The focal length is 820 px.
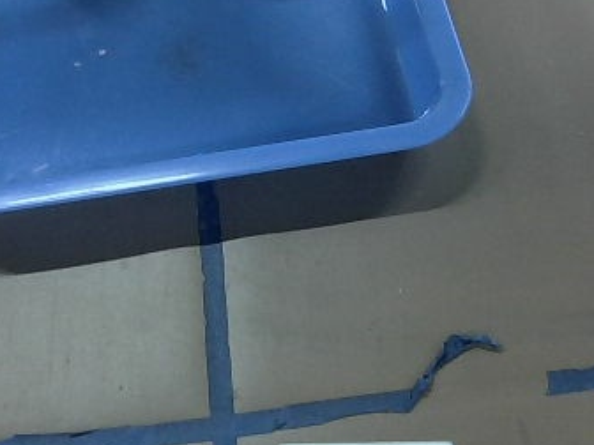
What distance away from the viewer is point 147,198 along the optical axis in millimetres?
392

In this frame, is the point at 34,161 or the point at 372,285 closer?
the point at 372,285

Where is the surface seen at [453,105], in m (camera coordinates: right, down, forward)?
(0.071, -0.053, 0.373)

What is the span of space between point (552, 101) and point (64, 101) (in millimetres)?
248

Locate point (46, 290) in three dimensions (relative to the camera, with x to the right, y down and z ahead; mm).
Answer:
(-112, 31, 370)

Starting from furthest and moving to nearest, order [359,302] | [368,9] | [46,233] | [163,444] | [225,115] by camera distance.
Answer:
[368,9] → [225,115] → [46,233] → [359,302] → [163,444]

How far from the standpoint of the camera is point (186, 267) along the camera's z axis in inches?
14.64

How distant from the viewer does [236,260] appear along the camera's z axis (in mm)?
372

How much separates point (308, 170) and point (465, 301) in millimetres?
99

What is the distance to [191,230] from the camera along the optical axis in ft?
1.252

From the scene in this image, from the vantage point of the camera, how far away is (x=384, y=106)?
0.415 meters

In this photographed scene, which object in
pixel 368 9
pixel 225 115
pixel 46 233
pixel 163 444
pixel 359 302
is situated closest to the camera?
pixel 163 444

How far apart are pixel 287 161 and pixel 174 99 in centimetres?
9.3

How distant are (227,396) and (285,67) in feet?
0.589

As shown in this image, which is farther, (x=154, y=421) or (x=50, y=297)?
(x=50, y=297)

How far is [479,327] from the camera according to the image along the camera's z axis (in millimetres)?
349

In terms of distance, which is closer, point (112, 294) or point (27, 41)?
point (112, 294)

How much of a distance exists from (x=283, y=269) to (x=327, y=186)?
0.160ft

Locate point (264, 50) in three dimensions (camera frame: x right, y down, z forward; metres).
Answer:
(-0.017, -0.092, 0.438)

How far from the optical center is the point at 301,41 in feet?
1.443

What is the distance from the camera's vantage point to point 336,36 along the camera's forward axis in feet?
1.444

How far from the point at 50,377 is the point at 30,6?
8.82 inches

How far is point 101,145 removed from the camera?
411 millimetres
